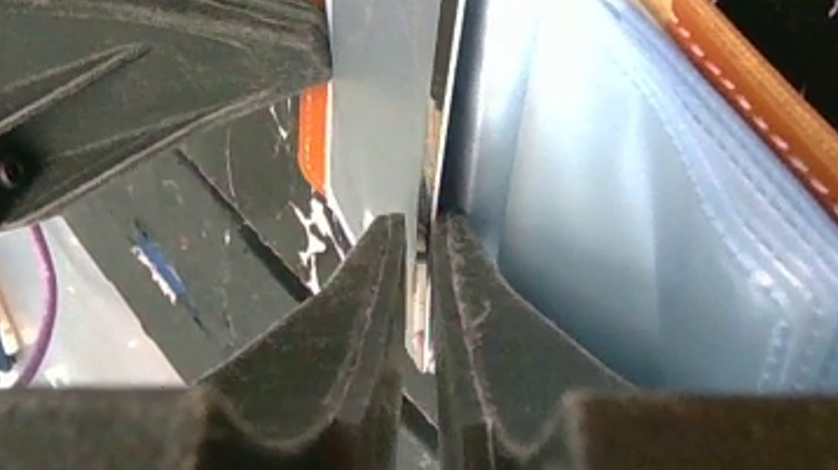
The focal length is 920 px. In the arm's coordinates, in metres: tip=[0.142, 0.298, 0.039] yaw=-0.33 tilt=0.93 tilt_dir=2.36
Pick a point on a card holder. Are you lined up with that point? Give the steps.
Card holder: at (797, 279)
Spot straight below the gripper: (418, 236)
Offset right in the image ≈ 0.065 m
Offset up in the image ≈ 0.035 m (measured parallel to the ground, though from here the point appears below the landing spot)
Image right, in the arm's axes = (cos(yaw), sin(yaw)) = (cos(-0.33), sin(-0.33)) = (0.946, -0.324)
Image up, in the arm's axes = (-sin(yaw), cos(yaw)) = (0.324, 0.946)
Move = offset right × image right + offset up × image up = 0.065 × (0.946, -0.324) + 0.035 × (0.324, 0.946) = (0.073, 0.012) m
New position = tip + move = (0.142, 0.298) + (0.073, 0.012) = (0.215, 0.310) m
Length of the move = √(0.073² + 0.012²) = 0.074 m
Lined up (within 0.02 m)? 0.074 ≥ 0.02, so no
